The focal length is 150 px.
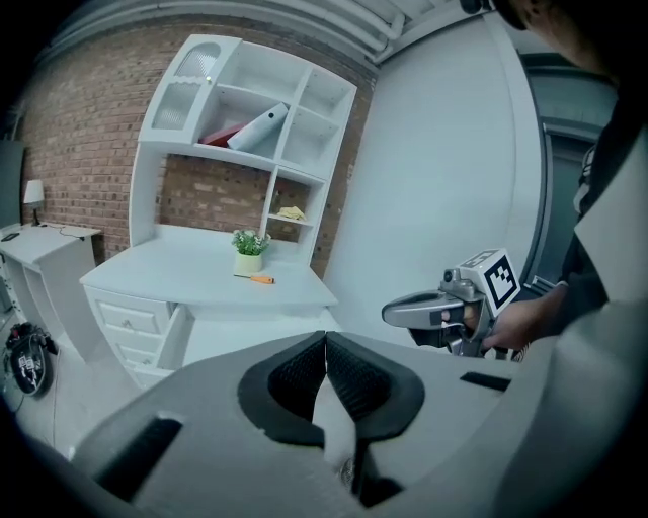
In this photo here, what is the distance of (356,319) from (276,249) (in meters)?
0.707

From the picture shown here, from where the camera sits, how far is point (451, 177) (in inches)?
19.63

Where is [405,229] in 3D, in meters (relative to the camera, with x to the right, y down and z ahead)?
(0.405, -0.139, 0.709)

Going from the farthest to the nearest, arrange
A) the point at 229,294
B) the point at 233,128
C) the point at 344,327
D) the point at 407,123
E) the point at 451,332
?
the point at 344,327 → the point at 407,123 → the point at 233,128 → the point at 229,294 → the point at 451,332

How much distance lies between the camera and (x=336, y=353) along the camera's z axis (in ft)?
0.274

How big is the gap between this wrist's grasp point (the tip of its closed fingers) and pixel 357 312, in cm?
91.6

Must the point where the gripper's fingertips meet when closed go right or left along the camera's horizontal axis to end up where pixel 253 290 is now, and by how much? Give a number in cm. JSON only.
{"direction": "left", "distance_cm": 26.9}

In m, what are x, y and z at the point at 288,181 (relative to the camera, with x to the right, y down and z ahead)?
(-0.250, -0.517, 0.975)

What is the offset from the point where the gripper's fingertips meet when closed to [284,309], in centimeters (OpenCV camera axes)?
(-16.1, 14.5, 44.2)

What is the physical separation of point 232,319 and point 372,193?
1032 millimetres

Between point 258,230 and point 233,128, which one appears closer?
point 233,128

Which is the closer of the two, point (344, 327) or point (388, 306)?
point (388, 306)

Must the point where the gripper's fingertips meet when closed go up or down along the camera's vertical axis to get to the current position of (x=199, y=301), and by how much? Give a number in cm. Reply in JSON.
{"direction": "down", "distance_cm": 8.5}

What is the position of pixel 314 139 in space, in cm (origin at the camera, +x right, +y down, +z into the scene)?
(-6.8, -78.7, 87.3)

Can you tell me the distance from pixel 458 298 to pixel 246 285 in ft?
2.005

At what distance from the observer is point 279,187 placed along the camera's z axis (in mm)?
968

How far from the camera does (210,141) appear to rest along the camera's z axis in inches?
20.31

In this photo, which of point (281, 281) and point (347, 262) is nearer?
point (281, 281)

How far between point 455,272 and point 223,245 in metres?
1.029

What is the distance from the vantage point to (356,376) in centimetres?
6.6

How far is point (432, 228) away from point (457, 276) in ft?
1.647

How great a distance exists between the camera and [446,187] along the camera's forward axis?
523 millimetres

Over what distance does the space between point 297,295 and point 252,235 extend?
1.035 ft

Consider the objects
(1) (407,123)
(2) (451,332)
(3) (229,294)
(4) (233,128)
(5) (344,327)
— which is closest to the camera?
(2) (451,332)

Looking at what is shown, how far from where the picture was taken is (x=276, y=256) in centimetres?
91.3

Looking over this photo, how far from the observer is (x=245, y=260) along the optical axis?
24.61 inches

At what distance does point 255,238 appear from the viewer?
2.147ft
